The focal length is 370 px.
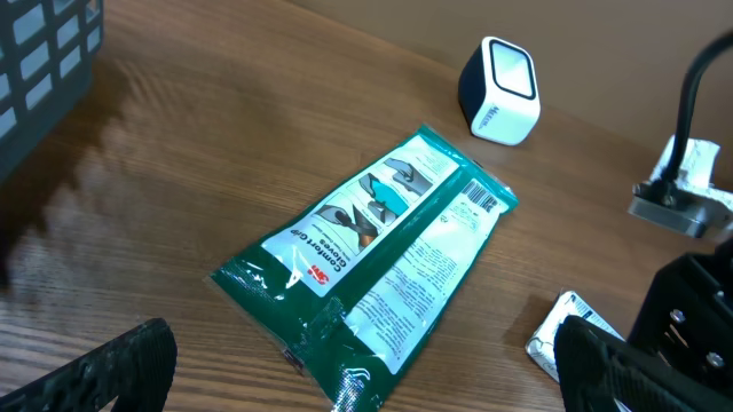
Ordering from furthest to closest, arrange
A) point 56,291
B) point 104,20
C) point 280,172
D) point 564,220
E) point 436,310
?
point 564,220, point 104,20, point 280,172, point 436,310, point 56,291

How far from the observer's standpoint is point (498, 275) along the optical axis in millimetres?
354

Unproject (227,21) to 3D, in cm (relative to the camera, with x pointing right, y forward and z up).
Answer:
(-16.8, 44.4, 22.4)

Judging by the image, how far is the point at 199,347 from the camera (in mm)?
220

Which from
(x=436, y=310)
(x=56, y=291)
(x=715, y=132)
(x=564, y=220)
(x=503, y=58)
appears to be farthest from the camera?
(x=715, y=132)

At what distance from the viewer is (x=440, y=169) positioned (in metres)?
0.394

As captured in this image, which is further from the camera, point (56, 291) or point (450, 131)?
point (450, 131)

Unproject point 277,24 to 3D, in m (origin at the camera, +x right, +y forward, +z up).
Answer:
(-0.117, 0.484, 0.239)

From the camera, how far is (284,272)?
0.258m

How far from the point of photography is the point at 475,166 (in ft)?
1.377

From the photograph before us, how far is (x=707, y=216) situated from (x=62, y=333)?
366 mm

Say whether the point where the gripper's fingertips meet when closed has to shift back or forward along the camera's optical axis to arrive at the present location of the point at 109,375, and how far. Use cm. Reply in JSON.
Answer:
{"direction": "back", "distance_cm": 2.4}

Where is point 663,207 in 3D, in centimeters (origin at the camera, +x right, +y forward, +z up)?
(17.5, 21.6, 0.0)

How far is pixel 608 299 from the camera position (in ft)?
1.293

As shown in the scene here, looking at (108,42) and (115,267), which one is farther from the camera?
(108,42)

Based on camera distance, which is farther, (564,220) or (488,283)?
(564,220)

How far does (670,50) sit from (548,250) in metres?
0.446

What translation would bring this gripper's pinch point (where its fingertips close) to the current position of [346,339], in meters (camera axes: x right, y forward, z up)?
(-0.013, 0.150, -0.054)

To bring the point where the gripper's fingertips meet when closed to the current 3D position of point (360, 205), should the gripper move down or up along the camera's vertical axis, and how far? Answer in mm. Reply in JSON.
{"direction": "up", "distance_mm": 35}

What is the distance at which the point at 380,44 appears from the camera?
0.564 m

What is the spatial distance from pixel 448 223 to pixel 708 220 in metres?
0.182

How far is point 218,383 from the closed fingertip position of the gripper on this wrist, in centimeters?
15.9

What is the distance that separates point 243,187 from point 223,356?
13.5cm

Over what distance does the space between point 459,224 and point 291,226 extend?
0.526ft

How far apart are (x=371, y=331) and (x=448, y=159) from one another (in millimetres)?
226

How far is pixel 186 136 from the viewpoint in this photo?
31.3 cm

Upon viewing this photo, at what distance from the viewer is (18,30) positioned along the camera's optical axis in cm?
18.9
